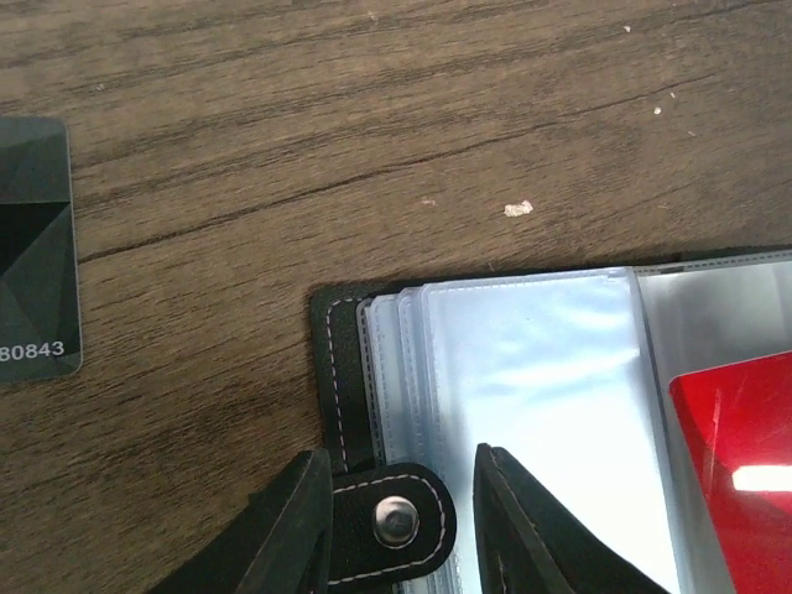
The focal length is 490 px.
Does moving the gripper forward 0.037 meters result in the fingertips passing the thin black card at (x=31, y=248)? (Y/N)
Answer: Y
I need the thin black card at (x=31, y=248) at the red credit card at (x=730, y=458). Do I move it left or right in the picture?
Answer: right
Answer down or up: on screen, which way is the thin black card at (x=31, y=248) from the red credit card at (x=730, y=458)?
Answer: up
